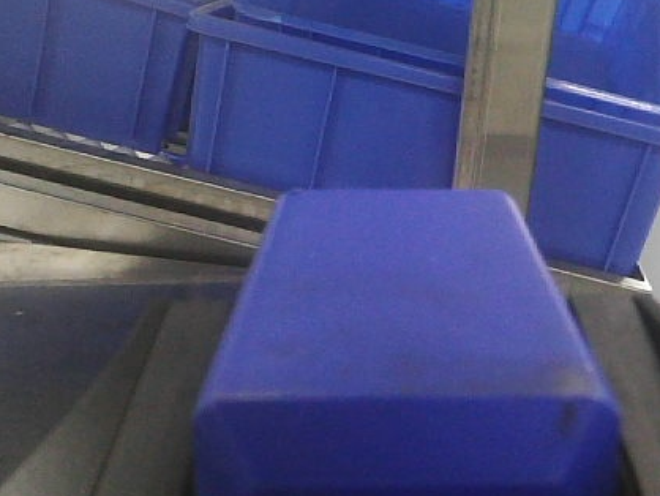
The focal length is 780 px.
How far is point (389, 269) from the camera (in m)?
0.10
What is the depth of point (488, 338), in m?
0.08
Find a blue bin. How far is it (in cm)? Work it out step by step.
Pixel: (406, 389)
Edges: (212, 367), (597, 367)
Size in the image = 597 − 212 = 385 px
Actual size ≈ 3.7 cm
Depth = focal length × actual size / size in the image = 780 × 3.7 / 385 = 7.5 cm
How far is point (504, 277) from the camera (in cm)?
9.3
